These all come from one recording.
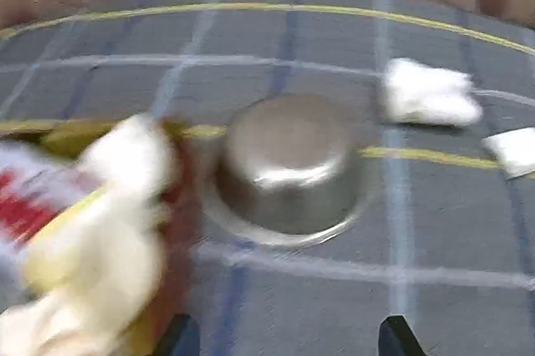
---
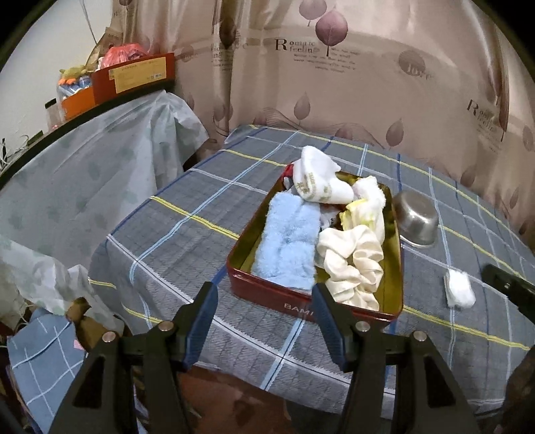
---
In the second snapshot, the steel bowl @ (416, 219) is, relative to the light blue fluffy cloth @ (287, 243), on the right.
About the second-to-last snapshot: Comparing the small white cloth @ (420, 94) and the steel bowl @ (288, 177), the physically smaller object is the small white cloth.
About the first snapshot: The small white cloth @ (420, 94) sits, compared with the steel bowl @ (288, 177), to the right in the photo.
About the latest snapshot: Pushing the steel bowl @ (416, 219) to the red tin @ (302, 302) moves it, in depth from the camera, closer
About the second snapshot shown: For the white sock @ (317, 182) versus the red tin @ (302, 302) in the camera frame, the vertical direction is up.
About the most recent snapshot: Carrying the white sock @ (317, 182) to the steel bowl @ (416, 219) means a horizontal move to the right in the frame.
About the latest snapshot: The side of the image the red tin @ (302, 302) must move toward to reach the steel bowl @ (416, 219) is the right.
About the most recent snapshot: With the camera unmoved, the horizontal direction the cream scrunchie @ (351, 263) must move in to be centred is left.
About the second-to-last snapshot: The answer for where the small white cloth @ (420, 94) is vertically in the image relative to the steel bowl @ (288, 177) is up.
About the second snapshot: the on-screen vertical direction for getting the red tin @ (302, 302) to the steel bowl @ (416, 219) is up
